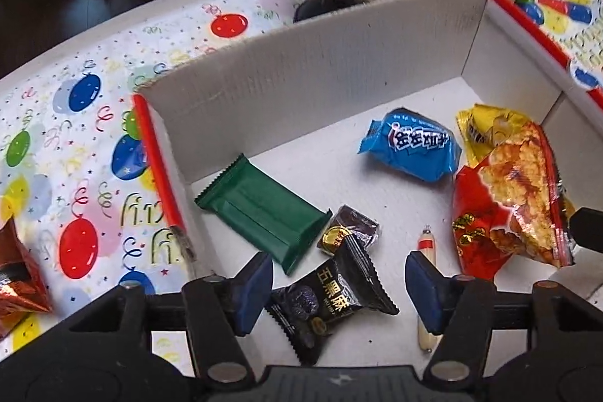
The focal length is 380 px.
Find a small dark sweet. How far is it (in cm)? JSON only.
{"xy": [354, 228], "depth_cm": 24.5}
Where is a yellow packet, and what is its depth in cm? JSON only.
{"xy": [488, 126], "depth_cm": 27.6}
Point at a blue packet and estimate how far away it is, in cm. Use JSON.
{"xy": [415, 144], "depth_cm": 26.5}
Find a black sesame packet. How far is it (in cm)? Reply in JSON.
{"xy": [339, 298], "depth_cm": 21.1}
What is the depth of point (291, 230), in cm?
25.8
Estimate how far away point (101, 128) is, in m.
0.311
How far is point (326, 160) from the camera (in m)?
0.301
